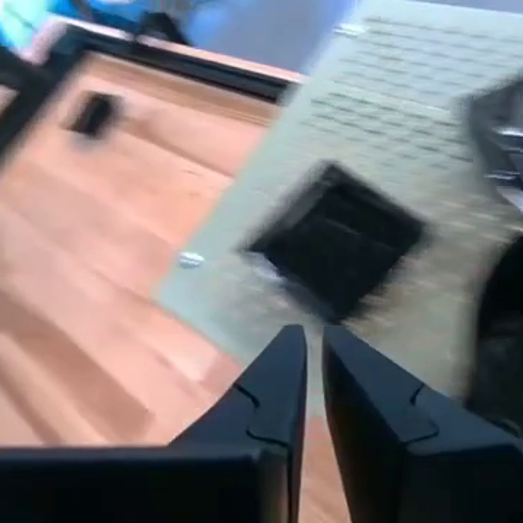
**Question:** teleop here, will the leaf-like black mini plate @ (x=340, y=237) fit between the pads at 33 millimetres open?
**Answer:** no

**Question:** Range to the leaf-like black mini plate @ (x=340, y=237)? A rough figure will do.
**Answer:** about 212 millimetres

